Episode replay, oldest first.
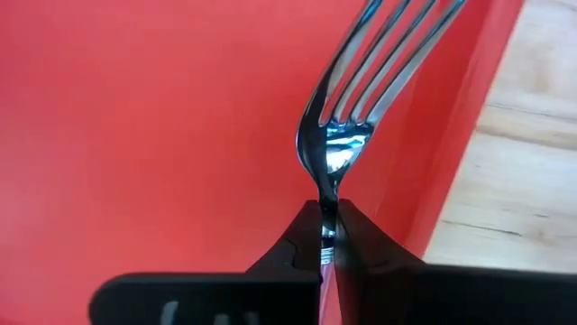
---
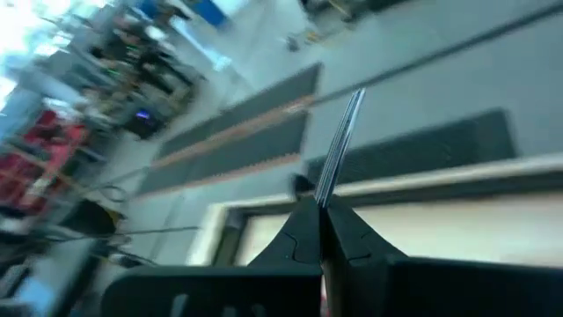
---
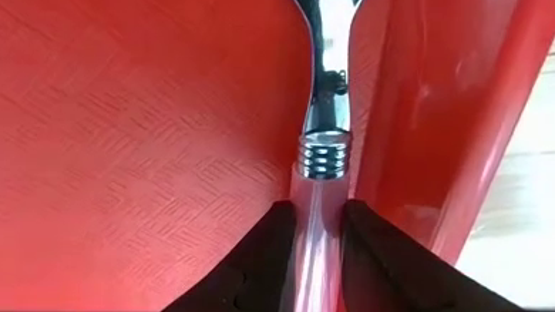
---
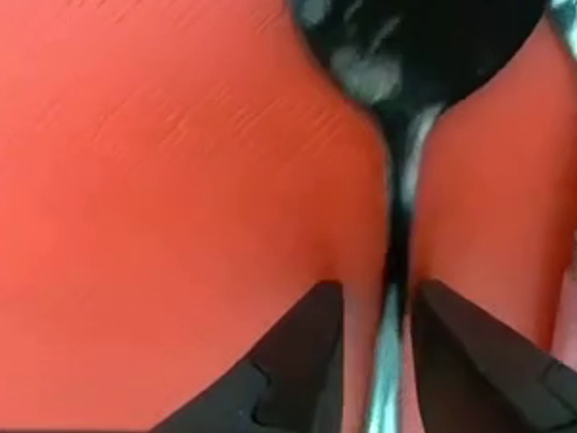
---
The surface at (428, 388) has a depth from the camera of 3.6 inches.
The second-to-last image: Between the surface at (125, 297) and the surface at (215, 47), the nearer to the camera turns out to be the surface at (215, 47).
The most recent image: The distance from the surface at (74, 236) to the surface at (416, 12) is 2.6 inches.
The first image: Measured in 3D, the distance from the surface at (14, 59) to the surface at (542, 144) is 9.8 inches.
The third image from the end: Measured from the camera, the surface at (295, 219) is 3.2 inches away.
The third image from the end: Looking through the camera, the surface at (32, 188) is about 140.1 inches away.
